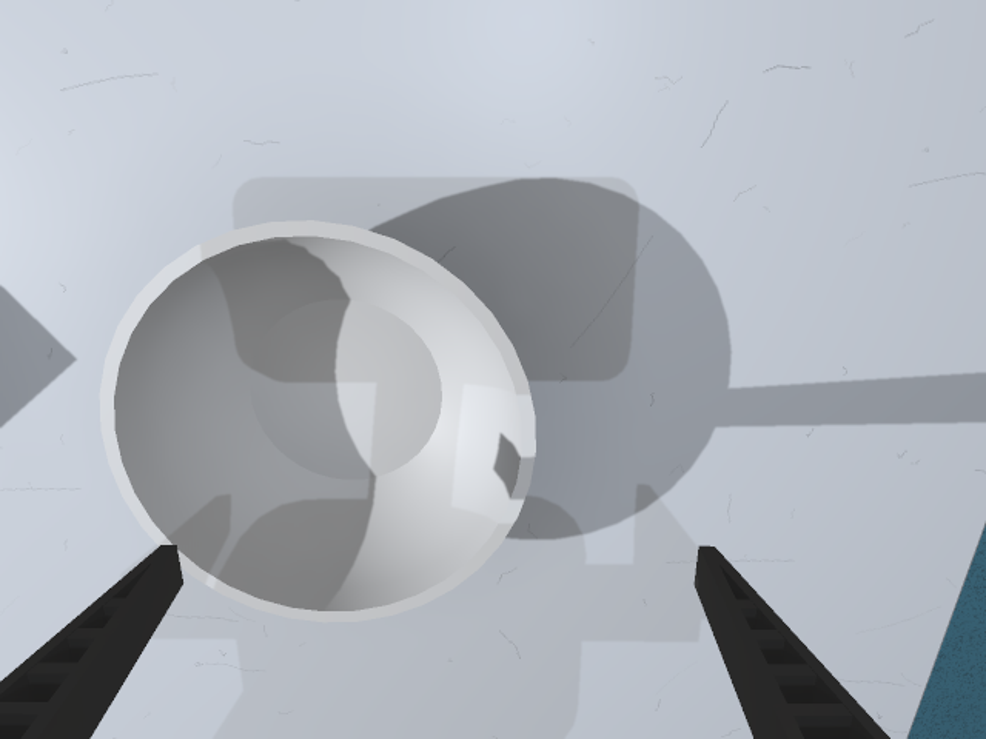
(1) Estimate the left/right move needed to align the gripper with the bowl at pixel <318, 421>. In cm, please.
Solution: That's 3.4 centimeters left.
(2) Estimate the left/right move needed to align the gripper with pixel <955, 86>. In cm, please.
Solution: That's 11.3 centimeters right.
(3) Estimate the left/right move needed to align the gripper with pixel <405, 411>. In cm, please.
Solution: That's 1.2 centimeters left.
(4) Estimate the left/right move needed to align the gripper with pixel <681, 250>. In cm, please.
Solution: That's 5.5 centimeters right.
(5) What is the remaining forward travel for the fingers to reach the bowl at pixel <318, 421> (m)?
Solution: The bowl at pixel <318, 421> is 0.056 meters ahead.
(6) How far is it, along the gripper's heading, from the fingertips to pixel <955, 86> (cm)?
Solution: Roughly 6.2 centimeters ahead of the tips.
